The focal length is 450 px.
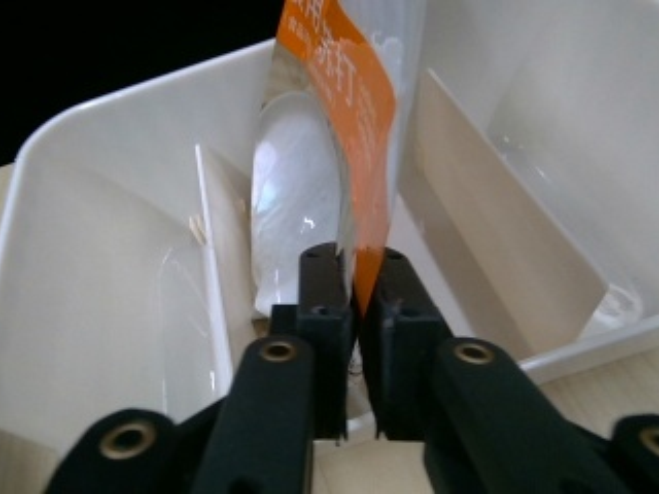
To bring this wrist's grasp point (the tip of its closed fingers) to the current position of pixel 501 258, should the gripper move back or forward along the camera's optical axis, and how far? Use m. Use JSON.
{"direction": "forward", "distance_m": 0.074}

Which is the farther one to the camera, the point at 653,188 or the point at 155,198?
the point at 155,198

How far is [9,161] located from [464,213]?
3.632 feet

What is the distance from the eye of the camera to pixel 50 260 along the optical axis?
157 millimetres

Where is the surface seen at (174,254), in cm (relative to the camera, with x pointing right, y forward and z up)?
(-8.3, 23.5, -0.4)

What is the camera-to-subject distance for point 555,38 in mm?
202

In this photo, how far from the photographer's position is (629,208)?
193mm

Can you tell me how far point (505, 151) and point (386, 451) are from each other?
0.547 feet

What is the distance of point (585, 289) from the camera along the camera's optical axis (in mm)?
141

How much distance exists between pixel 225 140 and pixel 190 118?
0.019 meters

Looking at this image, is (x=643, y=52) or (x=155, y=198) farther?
(x=155, y=198)

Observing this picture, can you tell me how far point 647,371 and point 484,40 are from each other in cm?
15.3

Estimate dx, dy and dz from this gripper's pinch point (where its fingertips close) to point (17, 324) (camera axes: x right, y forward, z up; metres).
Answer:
(-0.096, 0.016, -0.017)

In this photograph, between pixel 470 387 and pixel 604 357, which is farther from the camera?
pixel 604 357

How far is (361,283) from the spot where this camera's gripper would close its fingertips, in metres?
0.026

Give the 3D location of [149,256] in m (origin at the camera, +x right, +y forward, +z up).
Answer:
(-0.092, 0.224, -0.005)

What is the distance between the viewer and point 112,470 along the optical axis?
50 mm

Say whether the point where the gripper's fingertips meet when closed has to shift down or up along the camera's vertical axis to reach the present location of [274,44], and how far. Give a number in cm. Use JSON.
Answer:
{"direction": "up", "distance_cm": 8.3}

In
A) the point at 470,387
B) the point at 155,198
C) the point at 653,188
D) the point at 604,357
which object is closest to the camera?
the point at 470,387

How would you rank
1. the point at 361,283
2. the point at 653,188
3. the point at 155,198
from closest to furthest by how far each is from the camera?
the point at 361,283 → the point at 653,188 → the point at 155,198

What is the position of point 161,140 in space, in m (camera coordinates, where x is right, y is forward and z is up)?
(-0.075, 0.196, 0.047)

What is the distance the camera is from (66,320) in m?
0.153

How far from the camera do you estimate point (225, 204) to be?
195 mm

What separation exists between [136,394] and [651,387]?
0.195 m

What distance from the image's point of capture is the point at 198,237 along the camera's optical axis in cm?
23.8

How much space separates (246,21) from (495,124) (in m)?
0.721

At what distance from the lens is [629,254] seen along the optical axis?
0.196 meters
